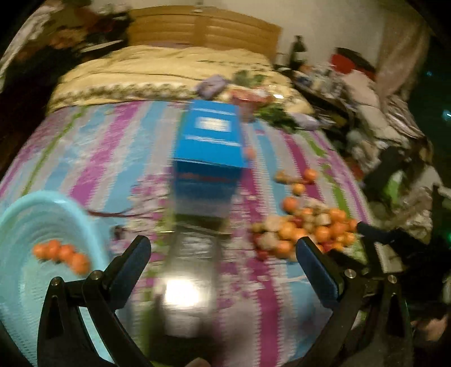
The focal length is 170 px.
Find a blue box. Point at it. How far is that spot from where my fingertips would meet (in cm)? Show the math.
Where the fingertips would meet: at (224, 233), depth ≈ 13.1 cm
Blue box: at (209, 162), depth ≈ 17.6 cm
Forward = object depth - fingertip depth = 17.6 - 13.1 = 4.5 cm
Right of the fingertips ≈ -1.6 cm
Down from the fingertips ≈ -6.1 cm
Straight-line distance = √(forward² + right² + down²) = √(4.5² + (-1.6)² + (-6.1)²) = 7.7 cm
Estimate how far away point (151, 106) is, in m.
0.580
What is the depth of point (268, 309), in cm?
24.6
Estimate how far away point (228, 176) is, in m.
0.190
